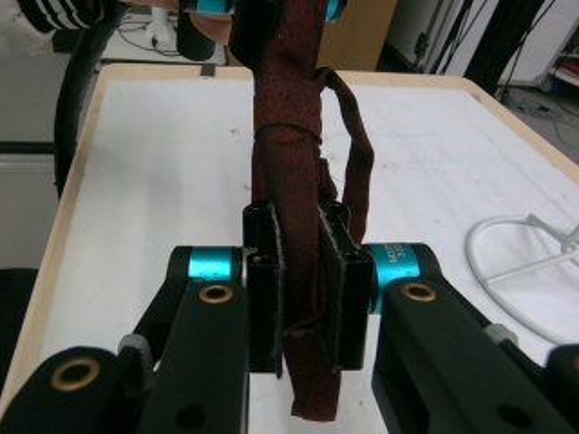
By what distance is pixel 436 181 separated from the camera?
41.6 centimetres

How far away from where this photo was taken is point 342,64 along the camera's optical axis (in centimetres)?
184.0

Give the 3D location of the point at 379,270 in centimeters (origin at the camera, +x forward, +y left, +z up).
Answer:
(8.5, -1.9, -1.1)

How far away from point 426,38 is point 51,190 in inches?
72.00

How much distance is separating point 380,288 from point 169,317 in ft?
0.143

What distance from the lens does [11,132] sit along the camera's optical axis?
4.398ft

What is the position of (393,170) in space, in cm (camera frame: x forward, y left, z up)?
(41.6, -10.5, 4.7)

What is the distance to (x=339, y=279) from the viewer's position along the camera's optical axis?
83 mm

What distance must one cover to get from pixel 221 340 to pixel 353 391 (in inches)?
7.88

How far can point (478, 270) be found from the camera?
0.323 metres

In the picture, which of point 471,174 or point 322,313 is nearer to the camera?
point 322,313

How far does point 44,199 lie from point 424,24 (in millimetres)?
1876

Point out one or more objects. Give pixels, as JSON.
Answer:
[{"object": "bow tie", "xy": [303, 272]}]

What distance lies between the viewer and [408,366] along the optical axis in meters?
0.065

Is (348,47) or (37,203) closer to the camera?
(37,203)

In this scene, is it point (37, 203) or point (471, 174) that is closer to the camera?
point (471, 174)

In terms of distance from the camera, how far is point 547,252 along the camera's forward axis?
14.20 inches

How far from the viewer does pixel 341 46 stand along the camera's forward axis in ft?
5.793
